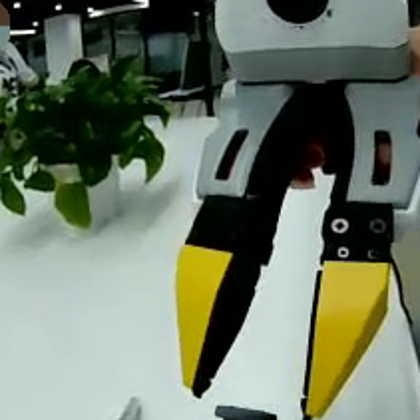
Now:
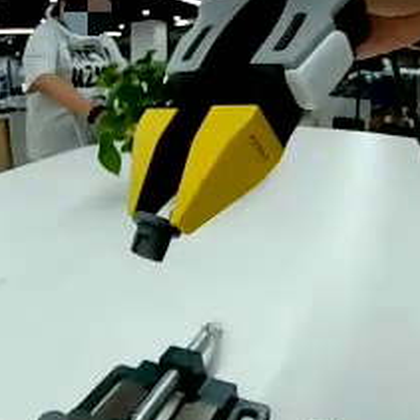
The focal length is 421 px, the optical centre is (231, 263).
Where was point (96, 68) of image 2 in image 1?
[3, 81]
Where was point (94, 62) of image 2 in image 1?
[1, 75]
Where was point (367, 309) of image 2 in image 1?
[295, 353]
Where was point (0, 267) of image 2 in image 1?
out of view
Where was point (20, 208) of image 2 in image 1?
out of view
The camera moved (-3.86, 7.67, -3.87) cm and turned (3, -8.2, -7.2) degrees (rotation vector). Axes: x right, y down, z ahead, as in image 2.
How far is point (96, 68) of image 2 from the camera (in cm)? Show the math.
Match in image 1: (3, 81)
Lens distortion: too large to triangulate
Depth by eye: about 154.3 cm
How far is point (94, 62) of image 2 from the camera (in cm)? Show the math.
Match in image 1: (1, 75)
Lens distortion: too large to triangulate
Depth by eye: about 152.8 cm
